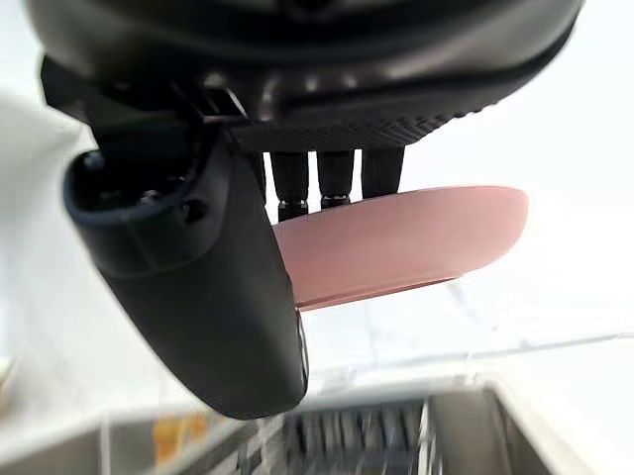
Tell which is farther away: the surface at column 319, row 261 or the surface at column 397, row 322.

The surface at column 397, row 322

i need the depth for the surface at column 616, row 252

432 millimeters

What's the z-distance of the surface at column 450, row 282 from the camera?

511 millimeters

Please estimate how far the surface at column 387, row 269 lies from the surface at column 450, row 282.

467 millimeters

